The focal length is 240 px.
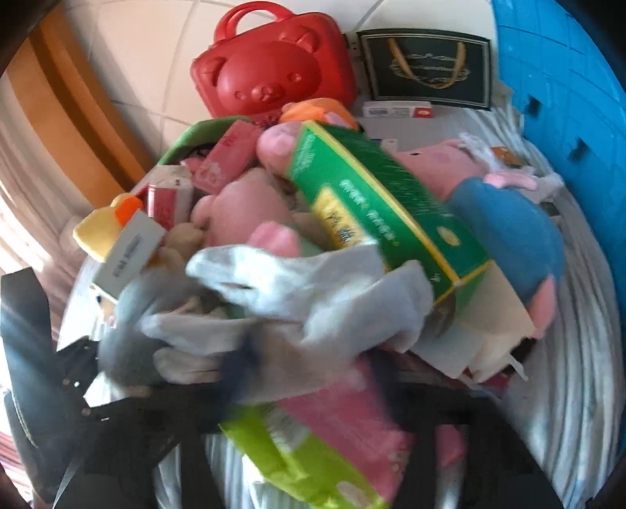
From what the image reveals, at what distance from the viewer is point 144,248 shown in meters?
0.164

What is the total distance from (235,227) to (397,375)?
0.461 feet

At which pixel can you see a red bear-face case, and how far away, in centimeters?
[270, 74], 30.6 centimeters

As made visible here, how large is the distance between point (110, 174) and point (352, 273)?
36.79 inches

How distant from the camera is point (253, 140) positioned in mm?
265

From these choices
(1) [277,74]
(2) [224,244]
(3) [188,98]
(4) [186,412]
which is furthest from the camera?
(3) [188,98]

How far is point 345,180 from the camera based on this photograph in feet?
0.438

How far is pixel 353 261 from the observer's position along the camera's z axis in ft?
0.330

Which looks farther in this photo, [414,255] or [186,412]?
[414,255]

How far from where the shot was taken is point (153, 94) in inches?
19.46

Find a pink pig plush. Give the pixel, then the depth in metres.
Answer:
(505, 219), 0.109 metres

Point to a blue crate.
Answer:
(567,98)

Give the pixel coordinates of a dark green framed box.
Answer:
[427, 71]

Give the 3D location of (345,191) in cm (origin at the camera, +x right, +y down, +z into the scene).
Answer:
(2.2, -4.4, 13.5)

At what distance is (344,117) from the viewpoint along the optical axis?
0.935 ft

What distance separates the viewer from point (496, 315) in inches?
4.11

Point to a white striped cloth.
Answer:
[579, 376]

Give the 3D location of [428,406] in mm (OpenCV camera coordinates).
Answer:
(39, 45, 61)

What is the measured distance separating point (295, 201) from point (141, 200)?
21.6 centimetres

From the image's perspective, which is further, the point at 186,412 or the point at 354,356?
the point at 354,356

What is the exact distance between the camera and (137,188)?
56.7cm

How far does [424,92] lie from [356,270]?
48.5cm
